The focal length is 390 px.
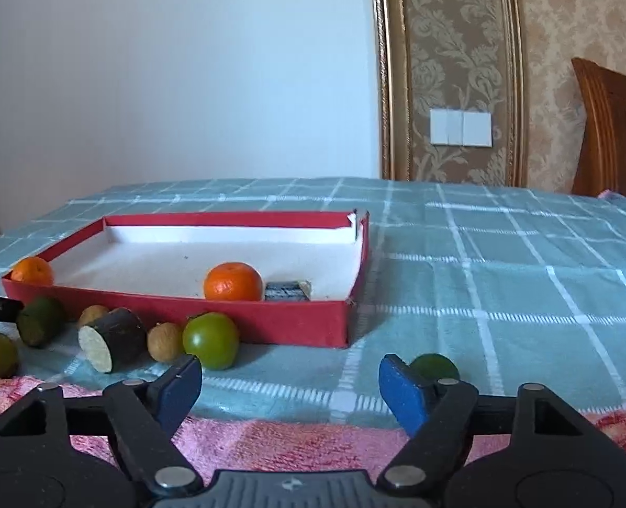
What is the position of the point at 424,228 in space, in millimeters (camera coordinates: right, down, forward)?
(133, -32, 458)

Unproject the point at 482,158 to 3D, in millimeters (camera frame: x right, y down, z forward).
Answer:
(438, -249, 926)

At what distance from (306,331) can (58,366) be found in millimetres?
173

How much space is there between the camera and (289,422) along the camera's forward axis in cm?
18.3

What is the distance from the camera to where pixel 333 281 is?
32.9 centimetres

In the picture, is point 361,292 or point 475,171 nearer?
point 361,292

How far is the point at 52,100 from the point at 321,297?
1.067 meters

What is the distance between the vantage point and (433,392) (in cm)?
9.4

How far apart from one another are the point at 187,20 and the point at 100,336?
3.111ft

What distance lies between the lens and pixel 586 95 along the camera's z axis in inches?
33.63

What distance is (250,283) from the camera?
10.87 inches

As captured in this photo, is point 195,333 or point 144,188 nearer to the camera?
point 195,333

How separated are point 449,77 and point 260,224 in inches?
28.18

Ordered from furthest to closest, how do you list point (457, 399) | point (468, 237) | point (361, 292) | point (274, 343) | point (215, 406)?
point (468, 237) > point (361, 292) > point (274, 343) > point (215, 406) > point (457, 399)

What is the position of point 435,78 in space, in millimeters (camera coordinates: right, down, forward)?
(300, -428, 854)

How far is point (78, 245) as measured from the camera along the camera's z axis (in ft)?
1.283

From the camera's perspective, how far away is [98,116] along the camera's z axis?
3.016 ft

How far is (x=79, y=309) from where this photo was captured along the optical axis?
10.29 inches

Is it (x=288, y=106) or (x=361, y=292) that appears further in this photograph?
(x=288, y=106)

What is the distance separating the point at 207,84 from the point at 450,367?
0.948 meters

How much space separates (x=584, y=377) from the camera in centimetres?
19.3

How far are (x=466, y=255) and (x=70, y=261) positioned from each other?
0.421 meters

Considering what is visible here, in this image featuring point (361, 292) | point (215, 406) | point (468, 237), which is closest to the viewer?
point (215, 406)
